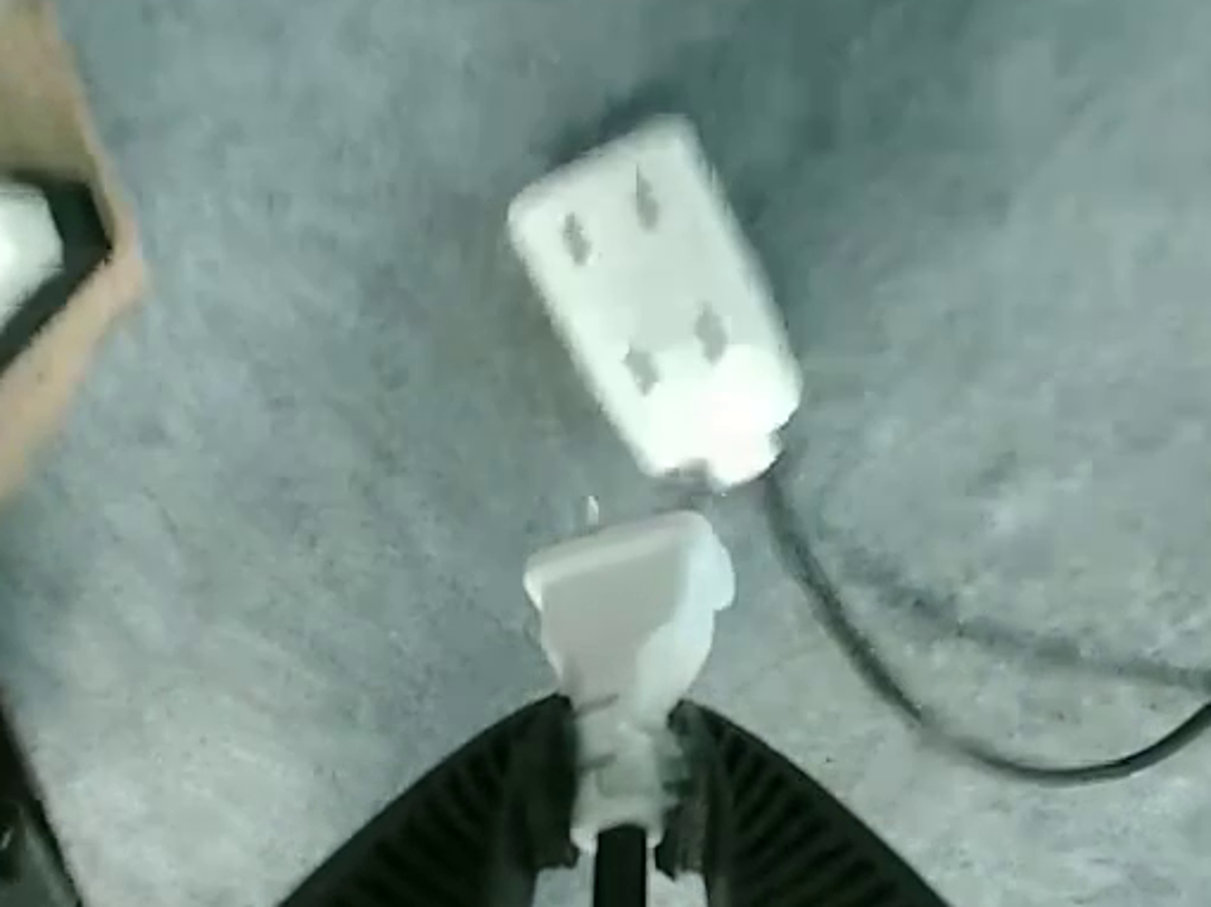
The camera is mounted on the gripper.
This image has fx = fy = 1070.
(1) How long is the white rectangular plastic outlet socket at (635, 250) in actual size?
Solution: Roughly 5.6 centimetres.
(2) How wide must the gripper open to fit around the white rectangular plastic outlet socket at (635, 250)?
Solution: 3.2 centimetres wide.
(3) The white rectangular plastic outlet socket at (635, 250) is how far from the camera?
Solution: Its depth is about 16.0 centimetres.
